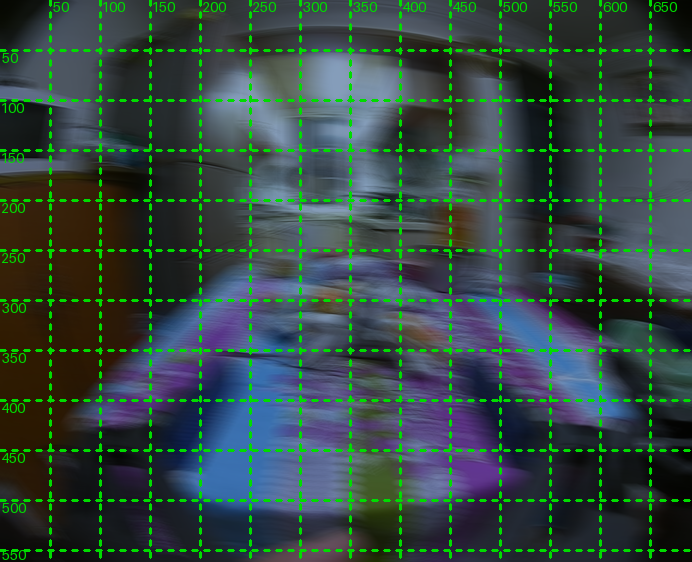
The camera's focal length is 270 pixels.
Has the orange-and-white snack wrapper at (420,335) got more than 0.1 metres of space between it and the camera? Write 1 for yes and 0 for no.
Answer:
1
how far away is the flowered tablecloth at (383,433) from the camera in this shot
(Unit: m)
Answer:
0.220 metres
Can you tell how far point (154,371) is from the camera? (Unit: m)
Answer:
0.292 metres
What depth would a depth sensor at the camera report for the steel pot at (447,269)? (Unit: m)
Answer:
0.594 metres
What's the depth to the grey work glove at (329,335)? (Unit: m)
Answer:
0.335 metres
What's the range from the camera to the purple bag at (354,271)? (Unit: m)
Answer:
0.629 metres
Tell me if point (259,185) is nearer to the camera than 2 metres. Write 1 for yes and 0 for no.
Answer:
0
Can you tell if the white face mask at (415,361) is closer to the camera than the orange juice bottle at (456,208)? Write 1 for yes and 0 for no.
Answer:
1
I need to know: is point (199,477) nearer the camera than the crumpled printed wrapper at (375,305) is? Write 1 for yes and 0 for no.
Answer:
1
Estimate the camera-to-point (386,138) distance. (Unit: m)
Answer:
2.365 metres
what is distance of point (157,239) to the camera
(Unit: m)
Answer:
0.828 metres
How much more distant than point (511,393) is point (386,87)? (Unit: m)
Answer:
1.798 metres
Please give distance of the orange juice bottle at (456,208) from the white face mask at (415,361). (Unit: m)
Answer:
0.564 metres
